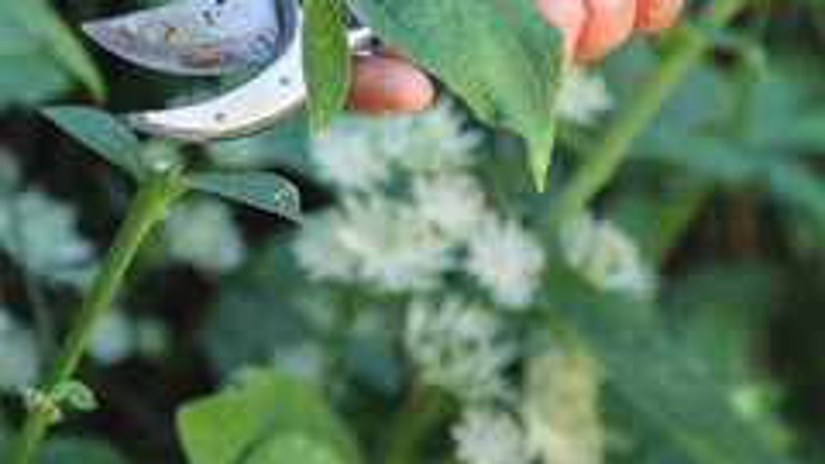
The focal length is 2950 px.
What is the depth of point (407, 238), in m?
0.848
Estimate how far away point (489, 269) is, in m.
0.844
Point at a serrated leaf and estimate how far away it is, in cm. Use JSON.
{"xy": [448, 8], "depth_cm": 61.0}
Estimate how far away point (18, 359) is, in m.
0.914
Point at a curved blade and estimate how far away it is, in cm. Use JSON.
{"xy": [242, 101], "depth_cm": 68.4}
